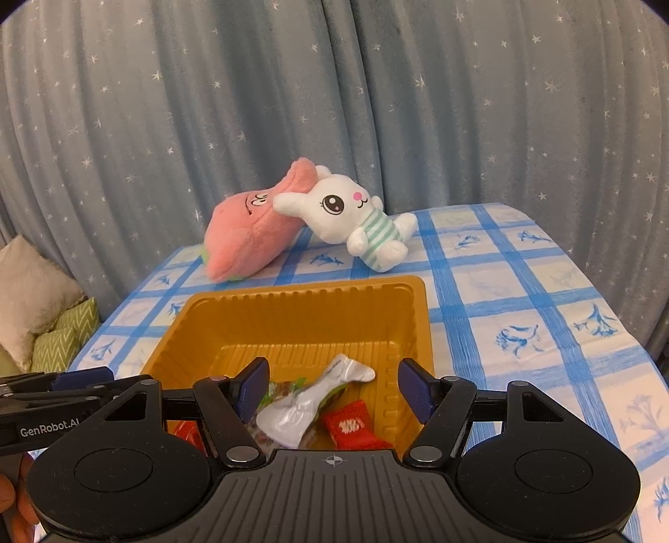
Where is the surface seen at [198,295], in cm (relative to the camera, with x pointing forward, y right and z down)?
(35.5, -16.3, 0.8)

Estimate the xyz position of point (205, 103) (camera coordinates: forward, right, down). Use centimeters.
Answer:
(55.8, -27.9, -40.7)

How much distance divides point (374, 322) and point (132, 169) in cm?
74.4

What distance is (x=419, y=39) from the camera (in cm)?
41.9

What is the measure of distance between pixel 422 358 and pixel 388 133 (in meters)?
0.507

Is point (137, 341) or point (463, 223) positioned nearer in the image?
point (137, 341)

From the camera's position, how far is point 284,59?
0.456 m

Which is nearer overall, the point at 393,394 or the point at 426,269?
the point at 393,394

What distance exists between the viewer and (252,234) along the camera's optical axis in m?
0.447

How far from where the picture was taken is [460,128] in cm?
56.1

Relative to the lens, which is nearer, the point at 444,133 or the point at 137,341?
the point at 137,341

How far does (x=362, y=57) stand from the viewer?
49.7 cm

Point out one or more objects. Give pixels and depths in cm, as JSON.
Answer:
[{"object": "pink star plush", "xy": [251, 234], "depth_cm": 44.6}, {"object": "orange plastic tray", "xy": [292, 317], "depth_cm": 33.3}, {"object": "white rabbit plush", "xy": [351, 217], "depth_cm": 39.9}, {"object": "silver-white packet", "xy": [309, 405], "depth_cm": 23.9}]

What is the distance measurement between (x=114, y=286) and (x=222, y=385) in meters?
1.133

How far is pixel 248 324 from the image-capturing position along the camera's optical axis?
34.9 cm

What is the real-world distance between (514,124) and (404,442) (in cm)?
65.7

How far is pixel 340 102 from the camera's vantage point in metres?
0.514

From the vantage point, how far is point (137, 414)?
0.072m
